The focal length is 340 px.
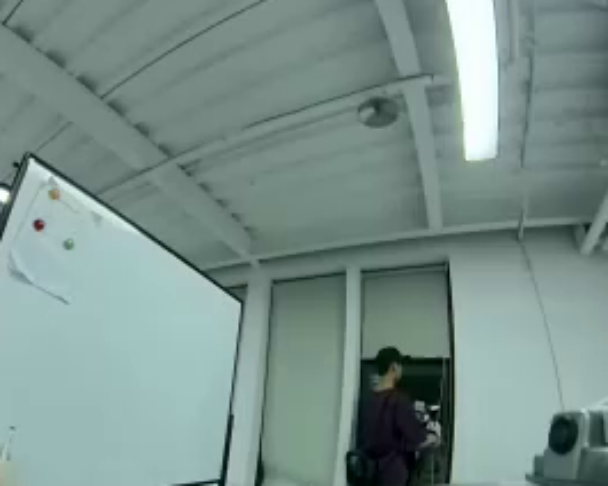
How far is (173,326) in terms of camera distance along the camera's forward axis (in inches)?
43.73

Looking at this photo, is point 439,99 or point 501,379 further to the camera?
point 501,379

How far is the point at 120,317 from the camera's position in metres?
0.892

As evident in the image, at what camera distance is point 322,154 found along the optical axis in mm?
2401

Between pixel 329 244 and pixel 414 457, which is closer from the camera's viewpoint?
pixel 414 457

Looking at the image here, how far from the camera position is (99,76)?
5.743ft

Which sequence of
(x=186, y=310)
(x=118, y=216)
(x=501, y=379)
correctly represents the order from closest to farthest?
(x=118, y=216), (x=186, y=310), (x=501, y=379)

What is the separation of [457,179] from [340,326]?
141.7cm

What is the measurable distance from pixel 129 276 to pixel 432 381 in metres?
2.332

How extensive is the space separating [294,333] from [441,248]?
141.7 centimetres

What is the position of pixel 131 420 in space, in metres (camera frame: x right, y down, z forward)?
(-0.499, 0.513, 0.836)

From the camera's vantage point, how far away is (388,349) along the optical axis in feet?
7.484

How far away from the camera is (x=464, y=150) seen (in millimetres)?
1844

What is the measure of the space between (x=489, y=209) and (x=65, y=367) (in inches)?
115.51

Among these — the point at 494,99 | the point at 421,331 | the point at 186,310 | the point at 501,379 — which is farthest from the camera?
the point at 421,331

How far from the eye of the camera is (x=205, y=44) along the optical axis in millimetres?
1689

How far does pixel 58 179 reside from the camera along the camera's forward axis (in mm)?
784

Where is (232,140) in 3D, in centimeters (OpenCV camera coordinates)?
(-38.1, -58.9, 199.4)

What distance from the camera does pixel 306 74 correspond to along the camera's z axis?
1.878m

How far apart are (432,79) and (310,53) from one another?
582 millimetres

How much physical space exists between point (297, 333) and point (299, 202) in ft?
3.667

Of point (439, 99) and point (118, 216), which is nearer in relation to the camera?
point (118, 216)

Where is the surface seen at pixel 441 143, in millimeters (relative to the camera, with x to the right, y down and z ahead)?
(848, -630, 2236)
